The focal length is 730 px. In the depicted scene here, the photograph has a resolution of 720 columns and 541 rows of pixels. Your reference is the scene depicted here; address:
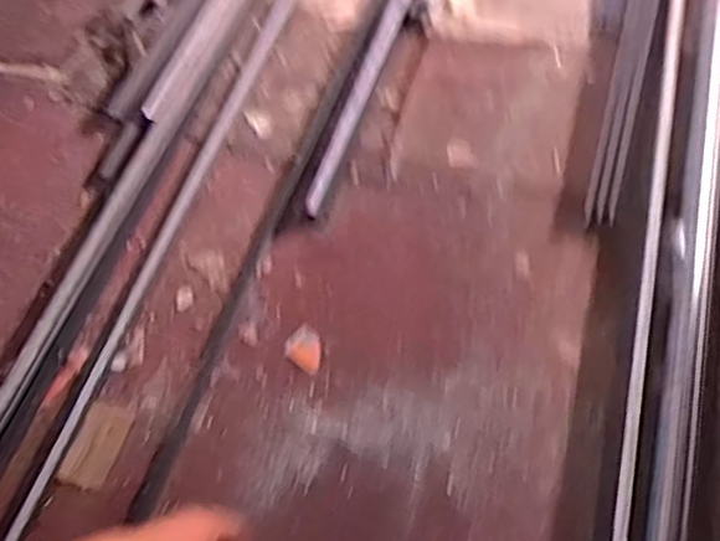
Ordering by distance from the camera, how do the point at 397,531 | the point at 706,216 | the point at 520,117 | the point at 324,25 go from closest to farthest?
1. the point at 397,531
2. the point at 706,216
3. the point at 520,117
4. the point at 324,25

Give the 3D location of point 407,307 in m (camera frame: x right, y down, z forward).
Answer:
(0.122, 0.094, 1.860)

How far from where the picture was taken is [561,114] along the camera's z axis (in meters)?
2.121

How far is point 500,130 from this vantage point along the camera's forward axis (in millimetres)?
2087

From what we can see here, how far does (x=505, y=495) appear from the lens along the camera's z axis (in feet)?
5.276

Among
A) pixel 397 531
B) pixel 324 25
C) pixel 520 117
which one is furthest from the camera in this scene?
pixel 324 25

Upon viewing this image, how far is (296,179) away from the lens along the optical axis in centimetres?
201.0

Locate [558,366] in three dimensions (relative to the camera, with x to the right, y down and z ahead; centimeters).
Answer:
(47.6, 23.1, 174.5)

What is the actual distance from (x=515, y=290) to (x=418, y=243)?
28.1 centimetres

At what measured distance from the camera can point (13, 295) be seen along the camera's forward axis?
1967mm

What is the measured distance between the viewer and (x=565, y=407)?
169.5 cm

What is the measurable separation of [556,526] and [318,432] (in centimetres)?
56.3

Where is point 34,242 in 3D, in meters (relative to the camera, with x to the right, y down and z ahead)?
(-0.916, -0.079, 2.041)

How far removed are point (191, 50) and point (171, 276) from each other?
2.645 ft

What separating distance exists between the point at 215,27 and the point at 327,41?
369 millimetres

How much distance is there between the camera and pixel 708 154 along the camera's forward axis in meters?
1.950

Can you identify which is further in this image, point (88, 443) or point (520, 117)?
point (520, 117)

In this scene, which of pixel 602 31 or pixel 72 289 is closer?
pixel 72 289

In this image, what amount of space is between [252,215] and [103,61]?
766 mm

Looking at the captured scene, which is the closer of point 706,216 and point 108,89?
point 706,216

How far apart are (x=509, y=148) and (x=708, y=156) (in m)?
0.523

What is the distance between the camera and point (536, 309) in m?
1.823

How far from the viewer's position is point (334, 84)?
213.1cm
